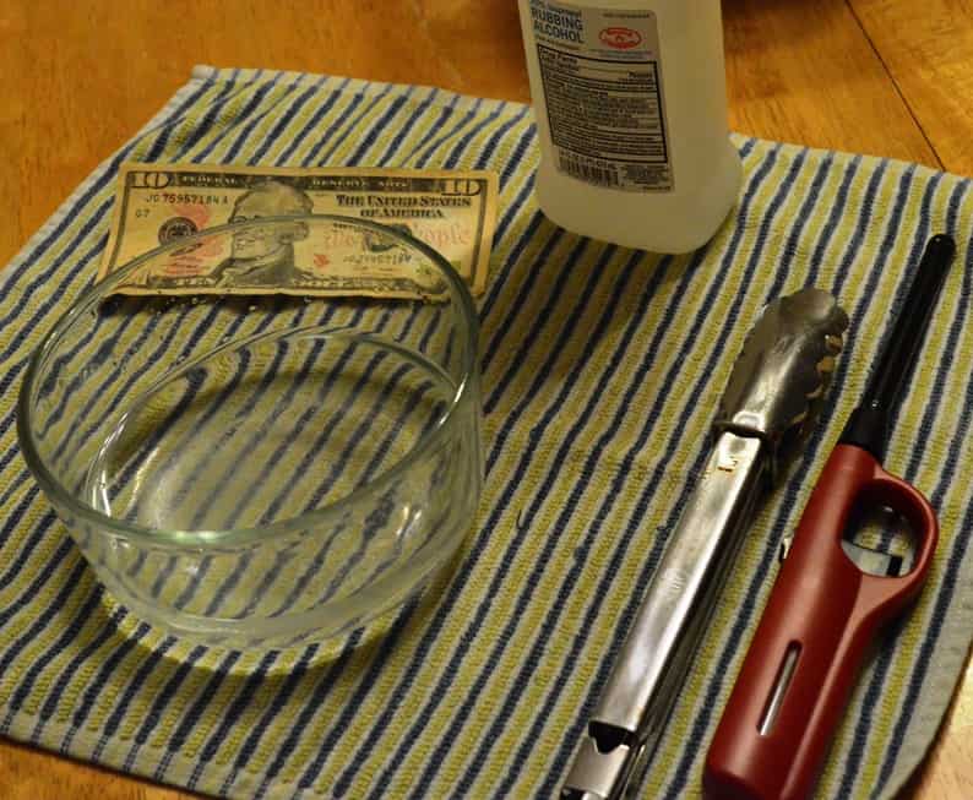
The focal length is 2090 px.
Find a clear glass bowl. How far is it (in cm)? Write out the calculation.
Location: (264, 440)
Edges: (32, 469), (477, 407)
Span in the image = √((477 − 32)² + (469 − 407)²) = 449 px
True span ≈ 16.5 cm
Distance = focal length × true span ÷ span in the image = 2090 × 16.5 ÷ 449 = 76.8 cm
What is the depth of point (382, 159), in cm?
88.6
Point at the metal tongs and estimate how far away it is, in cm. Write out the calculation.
Location: (708, 534)
Edges: (591, 799), (819, 292)
Span in the image = √((819 − 591)² + (799 − 292)²) = 556 px
True span ≈ 18.5 cm
Distance = focal length × true span ÷ span in the image = 2090 × 18.5 ÷ 556 = 69.5 cm
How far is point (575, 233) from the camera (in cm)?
83.5
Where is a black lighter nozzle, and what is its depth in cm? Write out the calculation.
Location: (901, 349)
Edges: (862, 445), (945, 234)
Span in the image = √((945 − 862)² + (445 − 234)²) = 227 px
True span ≈ 8.1 cm
Distance = focal length × true span ÷ span in the image = 2090 × 8.1 ÷ 227 = 74.6 cm
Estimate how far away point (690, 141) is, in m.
0.787
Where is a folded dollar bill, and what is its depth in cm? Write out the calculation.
Location: (297, 192)
Edges: (109, 233), (495, 222)
Span in the image = √((495 − 109)² + (233 − 222)²) = 386 px
True span ≈ 15.9 cm
Distance = focal length × true span ÷ span in the image = 2090 × 15.9 ÷ 386 = 86.1 cm
